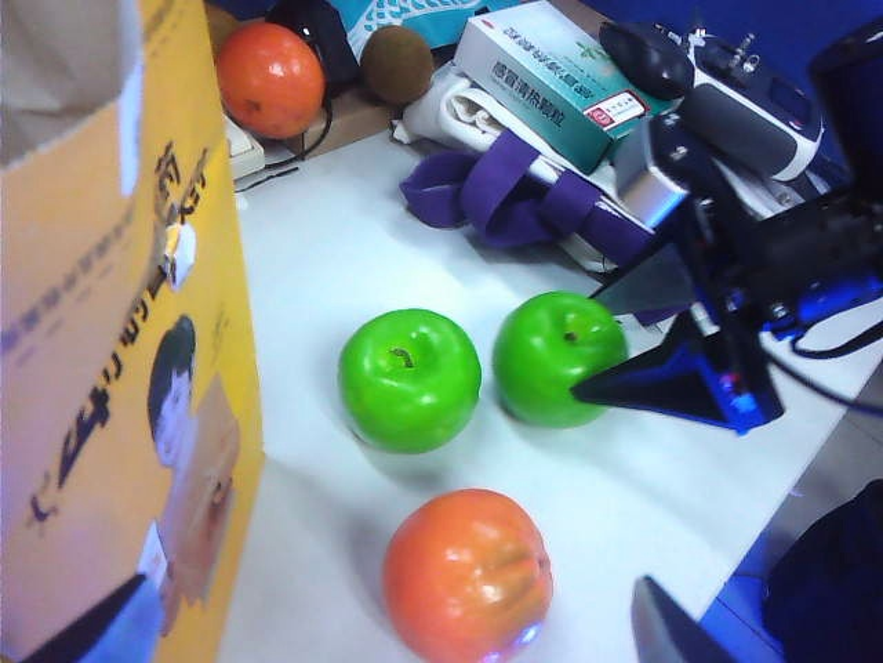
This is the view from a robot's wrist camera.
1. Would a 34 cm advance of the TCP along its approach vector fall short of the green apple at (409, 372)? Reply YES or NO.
NO
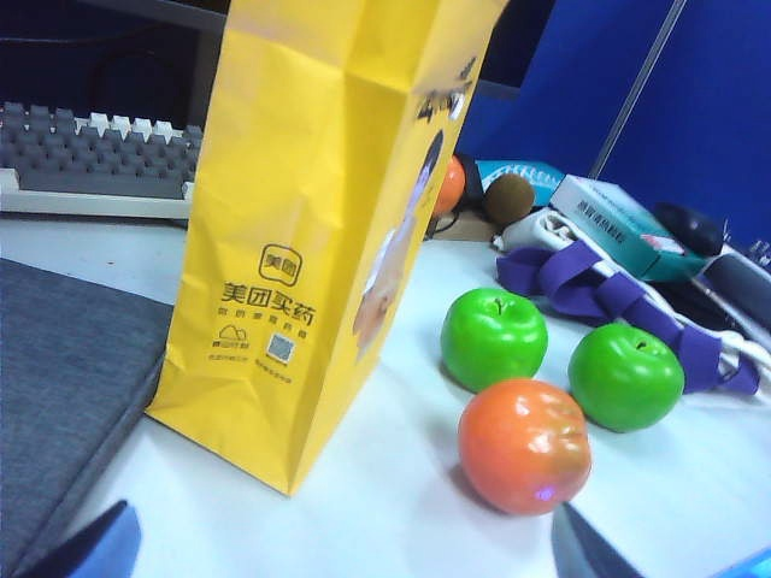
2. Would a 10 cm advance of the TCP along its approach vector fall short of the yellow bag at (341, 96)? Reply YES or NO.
YES
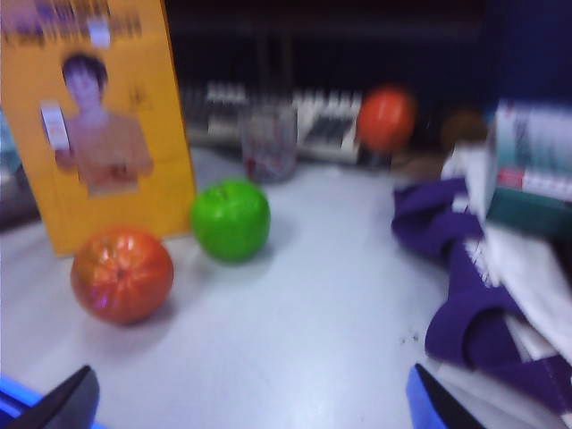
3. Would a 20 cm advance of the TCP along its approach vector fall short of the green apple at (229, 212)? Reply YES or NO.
YES
